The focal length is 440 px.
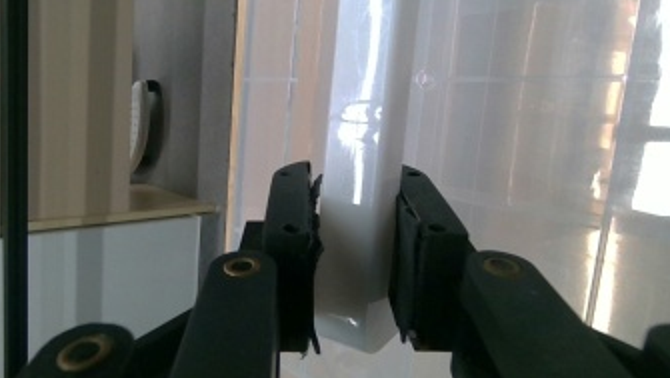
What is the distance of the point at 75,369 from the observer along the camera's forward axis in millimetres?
55

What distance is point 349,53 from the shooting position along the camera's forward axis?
0.310 feet

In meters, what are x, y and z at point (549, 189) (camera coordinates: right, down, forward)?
(0.112, 0.000, 0.238)

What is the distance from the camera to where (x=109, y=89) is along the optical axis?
4.102 ft

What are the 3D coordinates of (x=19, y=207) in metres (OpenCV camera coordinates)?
(-0.655, 0.038, 0.847)

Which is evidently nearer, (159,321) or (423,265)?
(423,265)

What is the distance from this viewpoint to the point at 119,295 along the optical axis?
4.418 ft

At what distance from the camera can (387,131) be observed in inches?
3.68

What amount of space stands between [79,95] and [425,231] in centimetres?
137.4

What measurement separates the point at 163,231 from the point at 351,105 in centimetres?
146.4

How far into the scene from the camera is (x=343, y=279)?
0.326 feet

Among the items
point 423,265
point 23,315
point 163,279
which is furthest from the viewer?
point 163,279

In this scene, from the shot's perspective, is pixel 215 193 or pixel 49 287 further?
pixel 215 193

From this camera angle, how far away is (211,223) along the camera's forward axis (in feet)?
5.102

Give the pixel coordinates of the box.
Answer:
(525, 135)

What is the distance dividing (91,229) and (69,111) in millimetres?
354

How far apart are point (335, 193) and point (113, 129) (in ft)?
4.515

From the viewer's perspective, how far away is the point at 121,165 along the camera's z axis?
1314 millimetres
